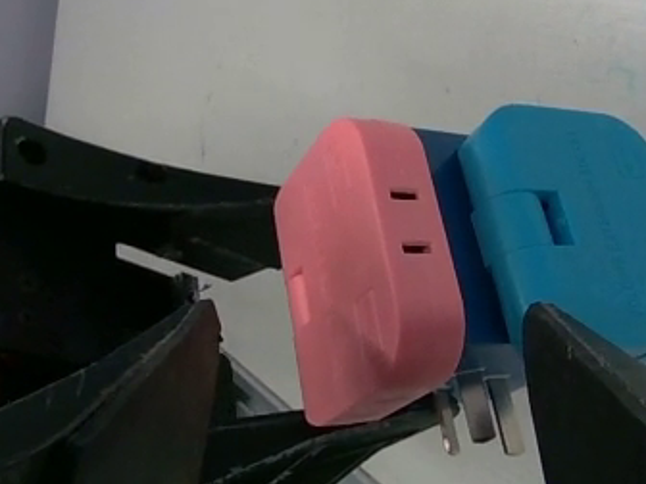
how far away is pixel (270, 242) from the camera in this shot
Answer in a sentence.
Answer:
The camera is 242 millimeters from pixel (270, 242).
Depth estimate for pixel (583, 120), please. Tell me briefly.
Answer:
Somewhere near 183 millimeters.
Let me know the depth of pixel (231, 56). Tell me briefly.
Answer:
Approximately 471 millimeters.
